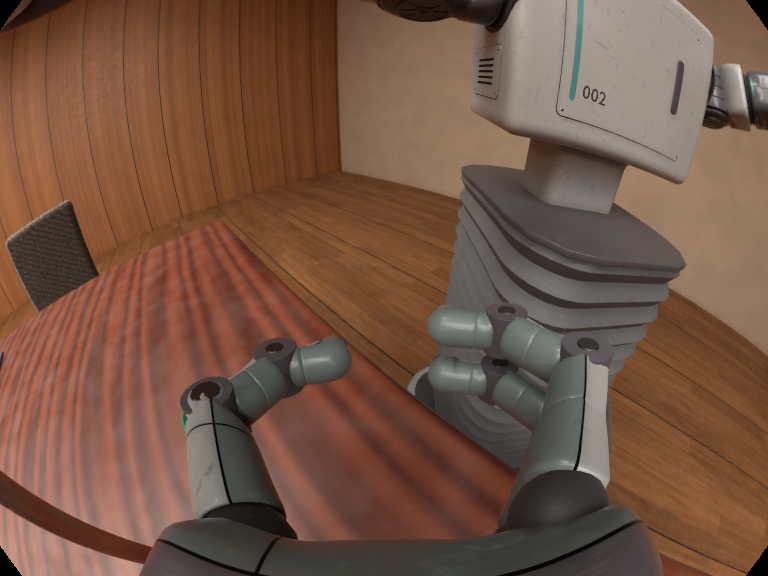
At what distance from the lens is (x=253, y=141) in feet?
11.485

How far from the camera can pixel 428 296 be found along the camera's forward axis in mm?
1681

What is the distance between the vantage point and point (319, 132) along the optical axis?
13.737 ft

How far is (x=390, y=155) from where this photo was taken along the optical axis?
3876mm

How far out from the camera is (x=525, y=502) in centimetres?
3.1

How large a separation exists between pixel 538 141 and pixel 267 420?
499 mm

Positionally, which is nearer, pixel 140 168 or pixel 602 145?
pixel 602 145

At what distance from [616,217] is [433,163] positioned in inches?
135.59

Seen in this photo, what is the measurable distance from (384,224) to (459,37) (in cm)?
248.6

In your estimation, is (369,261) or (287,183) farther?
(287,183)

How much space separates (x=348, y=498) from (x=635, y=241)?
430 millimetres

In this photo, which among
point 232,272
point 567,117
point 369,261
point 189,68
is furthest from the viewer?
point 189,68

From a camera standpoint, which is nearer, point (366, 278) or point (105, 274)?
point (105, 274)

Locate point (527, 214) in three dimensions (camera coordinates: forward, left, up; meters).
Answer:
(0.296, -0.172, 0.088)

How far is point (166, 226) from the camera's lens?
300.7 cm

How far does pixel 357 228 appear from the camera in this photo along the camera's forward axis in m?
2.546

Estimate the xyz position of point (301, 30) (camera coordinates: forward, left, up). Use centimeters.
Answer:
(295.1, 131.4, 410.0)

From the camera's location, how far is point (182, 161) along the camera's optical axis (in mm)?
2881

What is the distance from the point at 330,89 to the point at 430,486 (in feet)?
17.165

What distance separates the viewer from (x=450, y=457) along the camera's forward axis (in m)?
0.199

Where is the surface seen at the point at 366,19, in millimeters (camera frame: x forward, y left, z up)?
(2850, 268, 4107)

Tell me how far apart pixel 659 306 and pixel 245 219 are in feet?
13.992

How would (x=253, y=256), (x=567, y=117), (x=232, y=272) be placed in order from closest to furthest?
(x=567, y=117)
(x=232, y=272)
(x=253, y=256)
